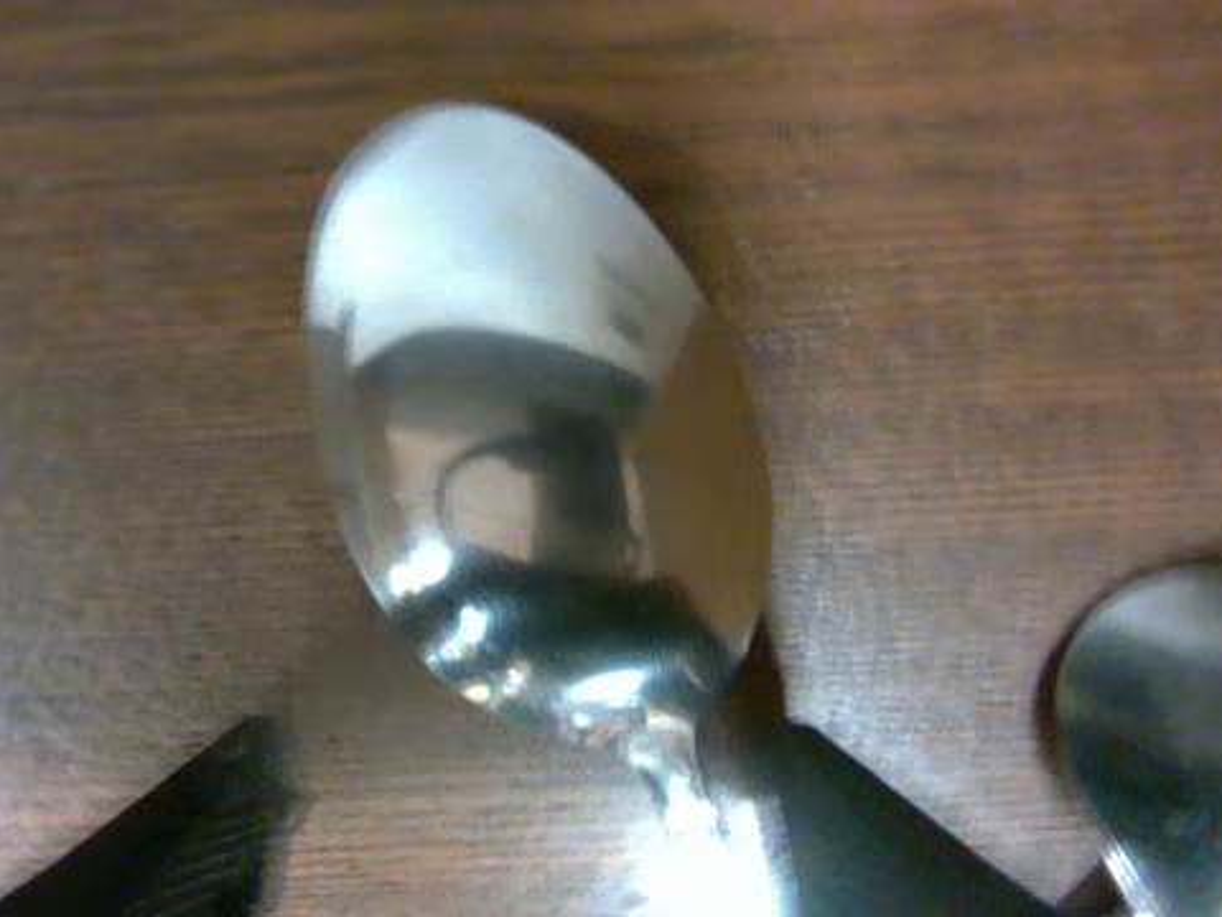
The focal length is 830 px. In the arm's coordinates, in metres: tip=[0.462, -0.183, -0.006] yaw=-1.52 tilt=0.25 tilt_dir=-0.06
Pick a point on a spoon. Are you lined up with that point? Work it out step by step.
Spoon: at (535, 411)
Spot straight below the gripper: (517, 746)
Error right in the picture ~ 0.001 m
Error up in the picture ~ 0.041 m
Picture right, in the arm's axes = (cos(yaw), sin(yaw)) = (cos(-1.52), sin(-1.52)) = (0.051, -0.999)
Picture up, in the arm's axes = (-sin(yaw), cos(yaw)) = (0.999, 0.051)
Move = error right * picture right + error up * picture up = 0.001 * (0.051, -0.999) + 0.041 * (0.999, 0.051) = (0.041, 0.001) m
Target = tip + move = (0.462, -0.183) + (0.041, 0.001) = (0.503, -0.182) m
Length of the move = sqrt(0.041**2 + 0.001**2) = 0.041 m
Lined up (within 0.02 m)? 0.041 >= 0.02, so no
